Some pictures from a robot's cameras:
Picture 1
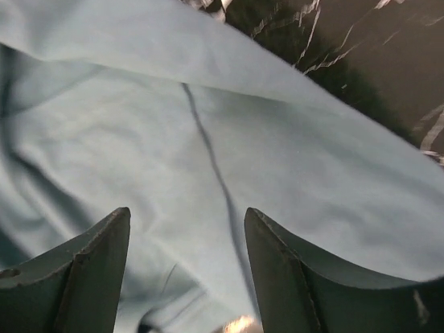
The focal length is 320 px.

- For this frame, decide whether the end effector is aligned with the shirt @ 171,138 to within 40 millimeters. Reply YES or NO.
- YES.
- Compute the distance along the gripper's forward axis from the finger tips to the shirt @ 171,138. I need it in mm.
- Approx. 69 millimeters.
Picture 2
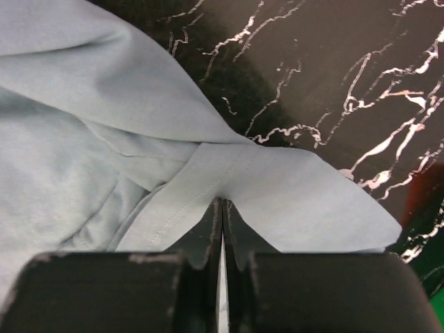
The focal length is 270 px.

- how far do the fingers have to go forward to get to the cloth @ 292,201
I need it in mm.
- Approx. 10 millimeters.
